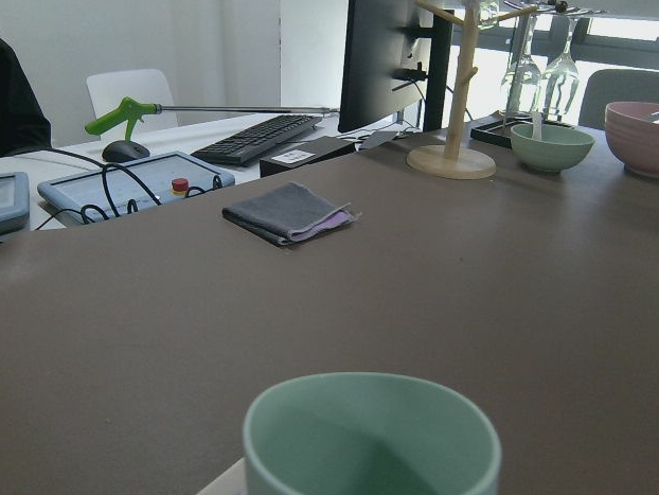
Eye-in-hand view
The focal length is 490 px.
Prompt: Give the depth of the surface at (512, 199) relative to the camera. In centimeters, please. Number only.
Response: 72.5

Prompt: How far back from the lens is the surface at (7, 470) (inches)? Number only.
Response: 11.5

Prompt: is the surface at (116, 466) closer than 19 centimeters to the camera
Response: No.

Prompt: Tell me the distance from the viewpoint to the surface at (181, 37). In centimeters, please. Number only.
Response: 262.5

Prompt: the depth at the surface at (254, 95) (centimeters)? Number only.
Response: 246.5

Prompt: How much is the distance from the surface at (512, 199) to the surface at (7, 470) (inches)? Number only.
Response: 26.2

